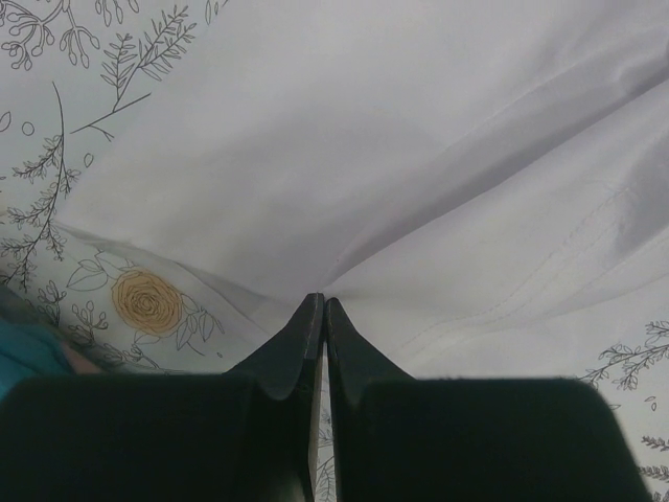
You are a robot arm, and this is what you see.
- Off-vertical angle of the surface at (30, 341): 10 degrees
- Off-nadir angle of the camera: 21 degrees
